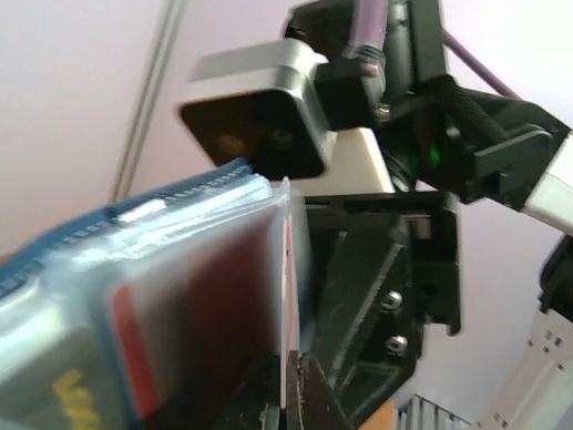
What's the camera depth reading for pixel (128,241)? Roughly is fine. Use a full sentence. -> Pixel (128,241) is at a depth of 8cm.
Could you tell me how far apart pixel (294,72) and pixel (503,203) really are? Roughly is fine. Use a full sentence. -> A string stretched from pixel (294,72) to pixel (503,203) would measure 18cm.
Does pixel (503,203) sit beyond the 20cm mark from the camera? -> yep
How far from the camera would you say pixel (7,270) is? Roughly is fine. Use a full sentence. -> Pixel (7,270) sits 7cm from the camera.
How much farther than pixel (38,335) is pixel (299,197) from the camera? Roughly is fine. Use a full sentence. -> The offset in depth of pixel (299,197) relative to pixel (38,335) is 11cm.
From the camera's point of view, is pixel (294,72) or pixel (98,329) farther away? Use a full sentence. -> From the camera's viewpoint, the farther of pixel (98,329) and pixel (294,72) is pixel (294,72).
